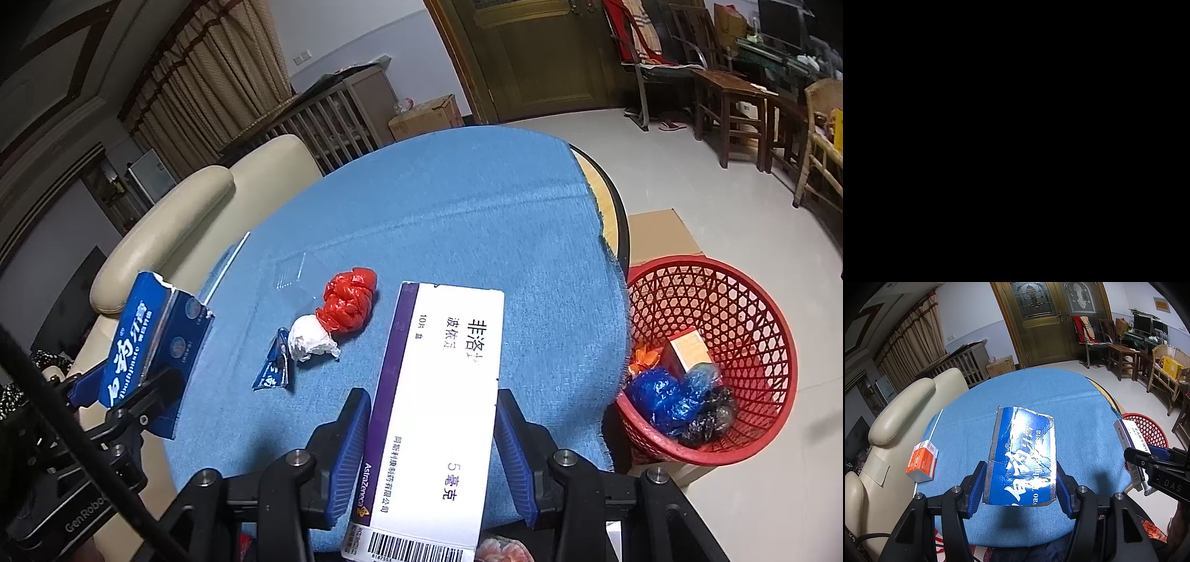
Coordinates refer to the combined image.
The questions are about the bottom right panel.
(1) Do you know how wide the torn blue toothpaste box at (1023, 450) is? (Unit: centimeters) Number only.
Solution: 5.4
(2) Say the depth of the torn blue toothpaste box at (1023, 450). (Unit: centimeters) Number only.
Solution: 10.5
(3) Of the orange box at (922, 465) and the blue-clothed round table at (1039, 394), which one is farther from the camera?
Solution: blue-clothed round table
